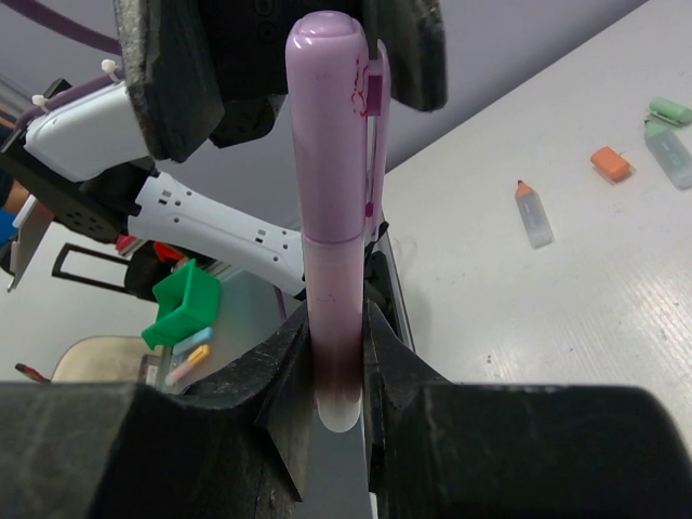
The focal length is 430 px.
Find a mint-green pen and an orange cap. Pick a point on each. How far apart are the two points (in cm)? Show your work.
Mint-green pen: pixel (669, 146), depth ≈ 44.7 cm
Orange cap: pixel (611, 162), depth ≈ 47.2 cm
Offset across the image ≈ 4.9 cm
Depth offset = 47.2 - 44.7 = 2.5 cm
Total distance = √(offset across the image² + depth offset²) = √(4.9² + 2.5²) = 5.5 cm
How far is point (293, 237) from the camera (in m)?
0.485
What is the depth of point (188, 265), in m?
0.855
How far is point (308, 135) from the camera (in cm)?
8.4
